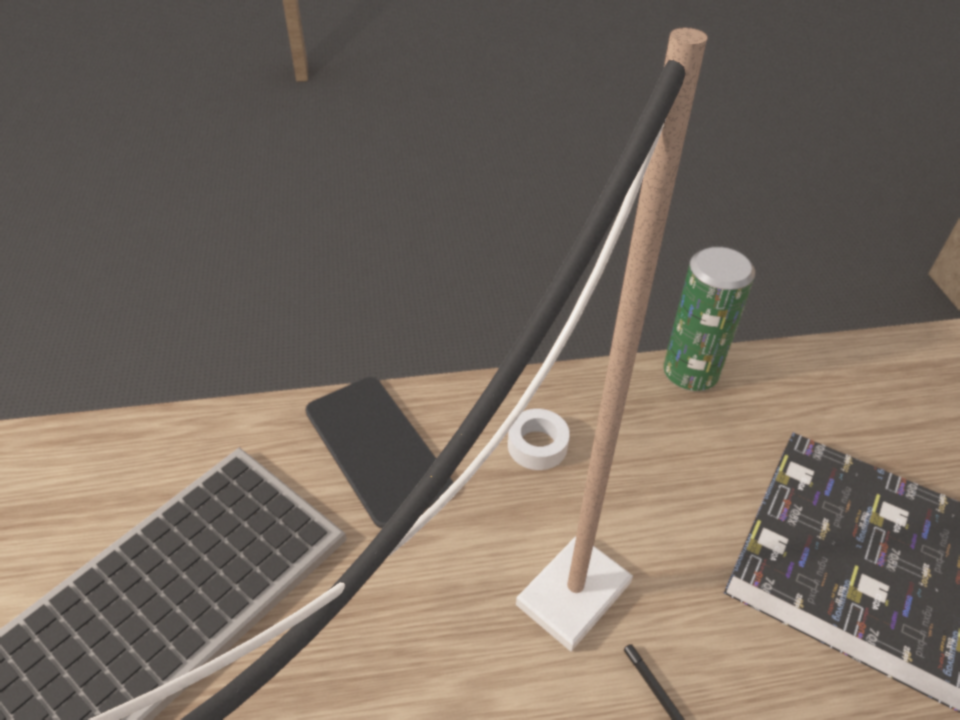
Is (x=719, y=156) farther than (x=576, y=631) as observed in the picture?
Yes

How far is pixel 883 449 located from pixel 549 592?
336 millimetres

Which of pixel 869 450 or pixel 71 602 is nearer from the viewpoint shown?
pixel 71 602

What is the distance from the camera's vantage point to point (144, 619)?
55.4 centimetres

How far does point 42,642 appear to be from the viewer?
1.766 ft

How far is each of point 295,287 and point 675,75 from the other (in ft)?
5.379

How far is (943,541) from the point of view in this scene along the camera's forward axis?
23.12 inches

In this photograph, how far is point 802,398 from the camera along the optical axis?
72.2 cm

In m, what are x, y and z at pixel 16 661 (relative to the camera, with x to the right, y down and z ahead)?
(-0.315, 0.205, 0.529)

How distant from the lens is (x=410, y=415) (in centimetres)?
70.4

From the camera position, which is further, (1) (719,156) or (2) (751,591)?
(1) (719,156)

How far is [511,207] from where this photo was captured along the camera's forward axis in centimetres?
207.0

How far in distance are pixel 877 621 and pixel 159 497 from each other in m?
0.555

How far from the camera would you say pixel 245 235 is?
197.5cm

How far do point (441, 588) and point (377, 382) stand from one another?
212 mm

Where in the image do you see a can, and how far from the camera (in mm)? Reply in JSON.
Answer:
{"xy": [707, 317], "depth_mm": 656}

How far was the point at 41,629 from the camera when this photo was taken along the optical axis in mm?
546

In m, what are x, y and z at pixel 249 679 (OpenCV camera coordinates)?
(-0.081, 0.113, 0.274)
